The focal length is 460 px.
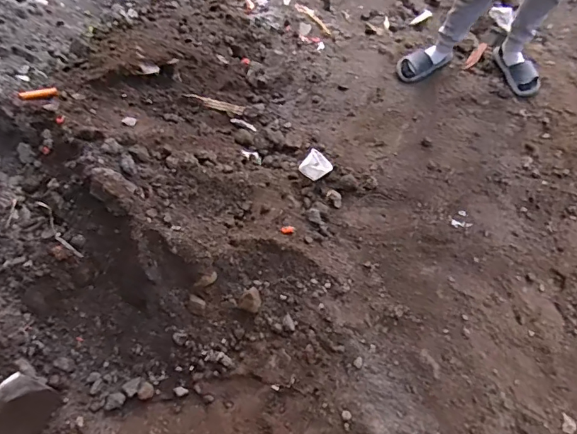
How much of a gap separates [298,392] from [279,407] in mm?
67

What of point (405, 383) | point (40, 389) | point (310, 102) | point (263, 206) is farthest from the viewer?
point (310, 102)

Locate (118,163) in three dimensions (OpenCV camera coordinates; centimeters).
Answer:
(-48.3, -15.3, 131.4)

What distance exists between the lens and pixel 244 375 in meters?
1.34

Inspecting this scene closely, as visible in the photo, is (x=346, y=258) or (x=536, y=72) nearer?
(x=346, y=258)

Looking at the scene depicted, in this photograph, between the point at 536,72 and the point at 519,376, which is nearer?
the point at 519,376

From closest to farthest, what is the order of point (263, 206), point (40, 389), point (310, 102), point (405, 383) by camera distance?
1. point (40, 389)
2. point (405, 383)
3. point (263, 206)
4. point (310, 102)

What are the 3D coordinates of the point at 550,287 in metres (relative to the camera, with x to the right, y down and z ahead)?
(0.849, 0.227, 1.498)

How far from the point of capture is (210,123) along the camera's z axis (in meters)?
1.66

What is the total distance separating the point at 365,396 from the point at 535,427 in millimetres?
486

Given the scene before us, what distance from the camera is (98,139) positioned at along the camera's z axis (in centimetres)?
129.0

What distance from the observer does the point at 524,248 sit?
1.56 metres

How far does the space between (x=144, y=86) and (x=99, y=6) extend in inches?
28.18

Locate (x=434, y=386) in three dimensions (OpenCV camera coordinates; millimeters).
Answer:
(418, 482, 1321)

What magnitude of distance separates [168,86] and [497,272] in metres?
1.26

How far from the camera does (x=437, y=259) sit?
5.018ft

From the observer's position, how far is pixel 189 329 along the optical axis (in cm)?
134.1

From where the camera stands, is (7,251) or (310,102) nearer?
(7,251)

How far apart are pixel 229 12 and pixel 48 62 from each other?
2.820ft

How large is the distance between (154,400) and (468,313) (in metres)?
0.97

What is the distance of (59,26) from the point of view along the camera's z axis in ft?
5.53

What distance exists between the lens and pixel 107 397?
51.29 inches

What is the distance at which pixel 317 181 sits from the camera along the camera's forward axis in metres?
1.63
